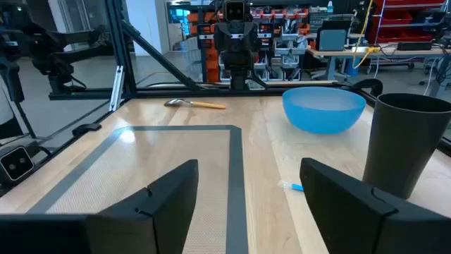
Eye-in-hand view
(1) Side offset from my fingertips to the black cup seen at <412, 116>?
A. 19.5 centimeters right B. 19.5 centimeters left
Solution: A.
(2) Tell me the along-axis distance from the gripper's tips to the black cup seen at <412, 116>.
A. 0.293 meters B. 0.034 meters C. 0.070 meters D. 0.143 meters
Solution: D.
